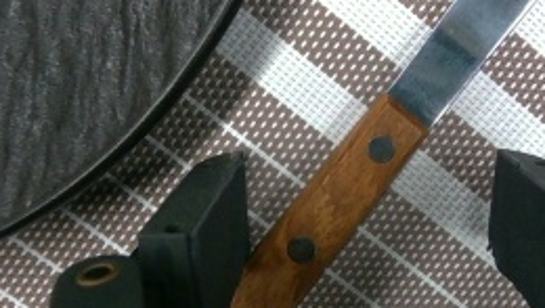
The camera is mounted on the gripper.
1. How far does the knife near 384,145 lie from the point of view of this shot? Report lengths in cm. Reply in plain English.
About 9.7 centimeters.
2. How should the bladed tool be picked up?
By its handle, avoiding the blade.
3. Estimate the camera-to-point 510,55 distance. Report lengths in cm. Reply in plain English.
Looks like 10.1 centimeters.
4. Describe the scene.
A flat metal blade with a riveted wooden handle lies diagonally on a brown and white patterned cloth. Part of a dark, textured round object is at the upper left. Black gripper fingers show at the lower left and right edges.
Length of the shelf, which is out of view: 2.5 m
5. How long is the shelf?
The shelf is 2.5 m long.
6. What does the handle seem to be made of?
Wood
